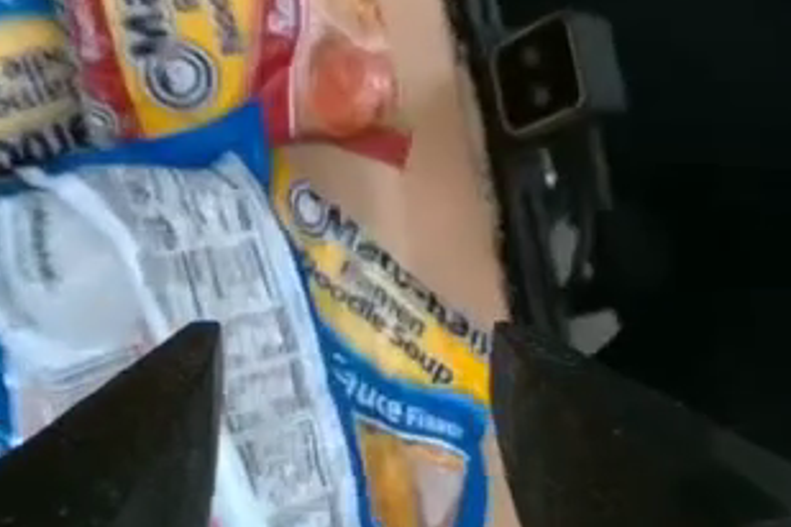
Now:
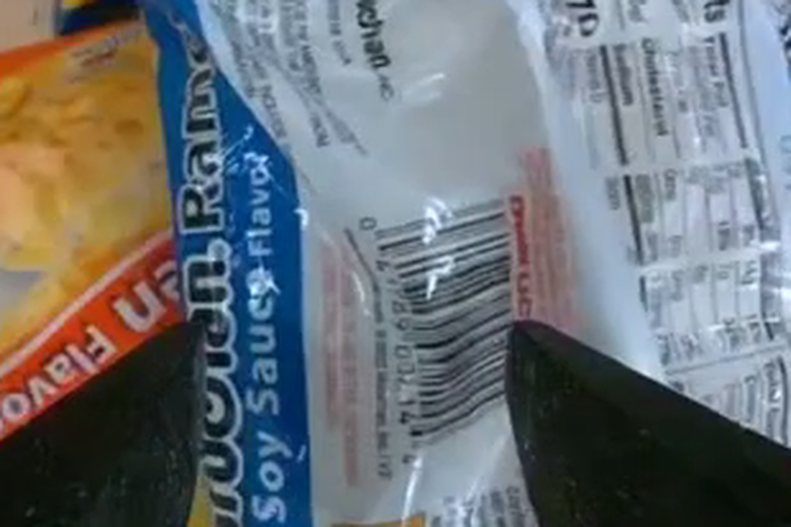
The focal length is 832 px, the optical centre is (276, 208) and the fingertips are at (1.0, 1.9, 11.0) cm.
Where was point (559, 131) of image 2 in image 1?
[152, 306]
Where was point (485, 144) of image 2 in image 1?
[110, 318]
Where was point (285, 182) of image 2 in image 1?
out of view
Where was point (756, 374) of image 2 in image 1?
[295, 430]
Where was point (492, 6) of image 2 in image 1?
[108, 240]
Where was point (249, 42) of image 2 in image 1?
out of view
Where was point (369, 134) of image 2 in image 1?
[43, 320]
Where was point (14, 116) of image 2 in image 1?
out of view
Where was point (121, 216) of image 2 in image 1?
out of view
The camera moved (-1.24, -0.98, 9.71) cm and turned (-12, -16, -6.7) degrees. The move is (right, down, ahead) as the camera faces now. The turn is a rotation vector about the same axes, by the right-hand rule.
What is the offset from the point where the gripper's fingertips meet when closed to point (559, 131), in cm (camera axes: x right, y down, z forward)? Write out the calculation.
In image 1: (152, 306)
Lens distortion: small
Corrected for the turn = (152, 306) rotated by (12, 16, 6.7) degrees = (386, 129)
Disparity in x = 386 − 559 = -173 px
Pixels from centre = 386 − 276 = 110 px
Depth = (focal length × move right − pixels from centre × move ahead) ÷ disparity = (832 × (-1.24) − 110 × 9.71) ÷ (-173) = (-1031.68 − 1068.1) ÷ (-173) = -2099.78 ÷ (-173) = 12.1 cm
Right of the camera = (x − centre x) × depth ÷ focal length = (559 − 276) × 12.1 ÷ 832 = 4.1 cm
Down from the camera = (y − centre y) × depth ÷ focal length = (131 − 208) × 12.1 ÷ 832 = -1.1 cm
Offset = (right, down, depth) − fingertips = (4.1, -1.1, 12.1) − (1.0, 1.9, 11.0) = (3.1, -3.0, 1.1) cm
Between the fingers? no
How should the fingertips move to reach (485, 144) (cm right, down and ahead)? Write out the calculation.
In image 1: (110, 318)
Lens distortion: small
Corrected for the turn = (110, 318) rotated by (12, 16, 6.7) degrees = (344, 136)
Disparity in x = 344 − 485 = -141 px
Pixels from centre = 344 − 276 = 68 px
Depth = (focal length × move right − pixels from centre × move ahead) ÷ disparity = (832 × (-1.24) − 68 × 9.71) ÷ (-141) = (-1031.68 − 660.28) ÷ (-141) = -1691.96 ÷ (-141) = 12.0 cm
Right of the camera = (x − centre x) × depth ÷ focal length = (485 − 276) × 12.0 ÷ 832 = 3.0 cm
Down from the camera = (y − centre y) × depth ÷ focal length = (144 − 208) × 12.0 ÷ 832 = -0.9 cm
Offset = (right, down, depth) − fingertips = (3.0, -0.9, 12.0) − (1.0, 1.9, 11.0) = (2.0, -2.8, 1.0) cm
Between the fingers? no
